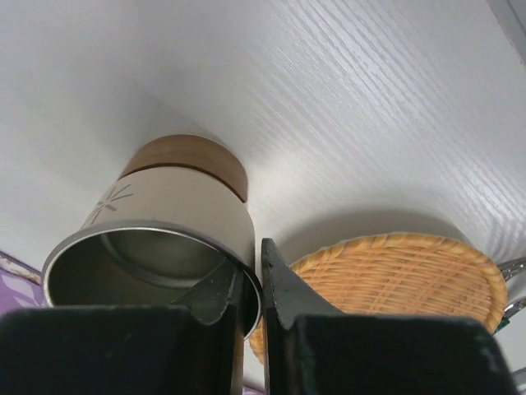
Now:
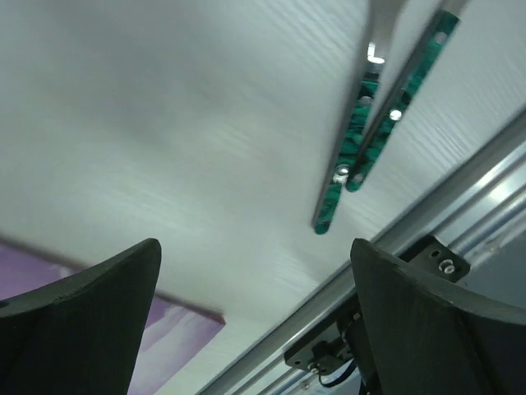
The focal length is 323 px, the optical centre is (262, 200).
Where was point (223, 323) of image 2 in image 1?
out of view
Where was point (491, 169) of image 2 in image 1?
out of view
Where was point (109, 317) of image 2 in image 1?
on the gripper
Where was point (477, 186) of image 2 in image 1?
out of view
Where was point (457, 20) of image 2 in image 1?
out of view
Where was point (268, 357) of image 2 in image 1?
out of view
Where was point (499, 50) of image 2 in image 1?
out of view
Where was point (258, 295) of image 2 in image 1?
out of view
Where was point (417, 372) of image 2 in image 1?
on the gripper
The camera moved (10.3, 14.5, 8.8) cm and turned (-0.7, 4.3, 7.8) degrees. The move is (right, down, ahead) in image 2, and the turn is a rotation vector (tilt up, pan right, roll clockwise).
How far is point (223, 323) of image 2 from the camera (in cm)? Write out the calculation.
Same point in image 1: out of view, so can't triangulate
Depth by eye ≈ 28.7 cm
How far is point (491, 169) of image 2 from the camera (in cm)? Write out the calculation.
Same point in image 1: out of view, so can't triangulate
Depth by eye ≈ 24.4 cm
